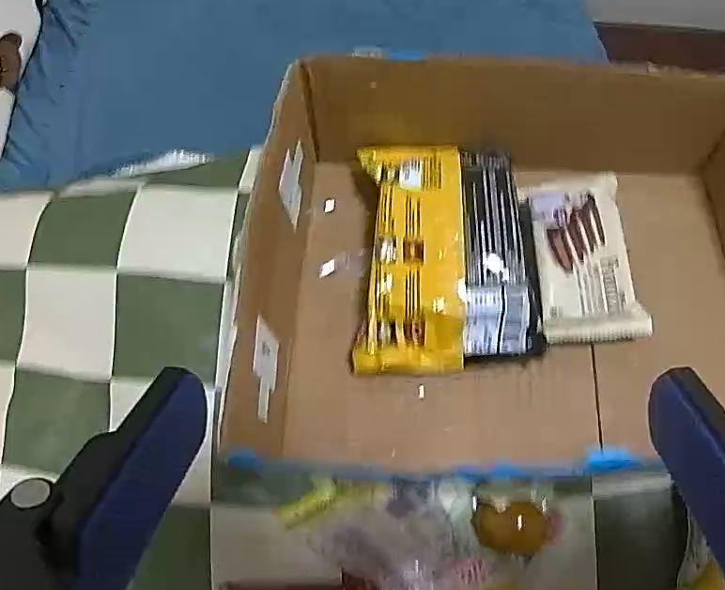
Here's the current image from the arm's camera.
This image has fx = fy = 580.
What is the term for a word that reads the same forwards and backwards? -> A palindrome.
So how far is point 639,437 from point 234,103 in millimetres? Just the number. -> 851
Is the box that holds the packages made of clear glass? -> No, it is made of cardboard.
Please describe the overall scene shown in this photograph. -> An open cardboard box containing several packaged items rests on a checked fabric, with a blue fabric surface behind it. Two dark blue gripper fingers appear at the lower left and right edges. Further items, some in clear plastic, lie in front of the box.
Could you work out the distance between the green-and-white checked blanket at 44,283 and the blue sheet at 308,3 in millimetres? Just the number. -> 921
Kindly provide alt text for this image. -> A gripper's view of an open cardboard box with a few wrapped packages inside.
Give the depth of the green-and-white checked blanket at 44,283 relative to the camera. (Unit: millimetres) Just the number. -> 379
